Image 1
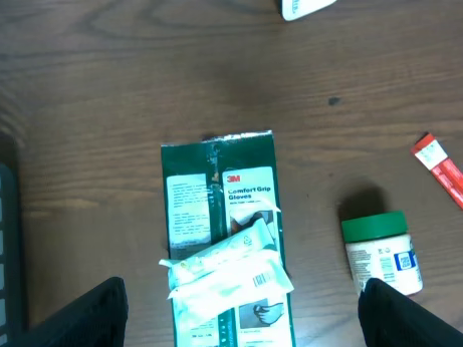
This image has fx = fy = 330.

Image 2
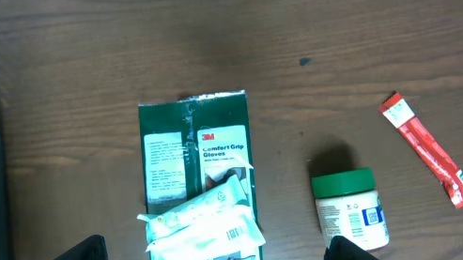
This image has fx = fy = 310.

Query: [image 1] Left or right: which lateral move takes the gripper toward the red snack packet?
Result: right
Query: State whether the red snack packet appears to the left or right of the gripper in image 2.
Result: right
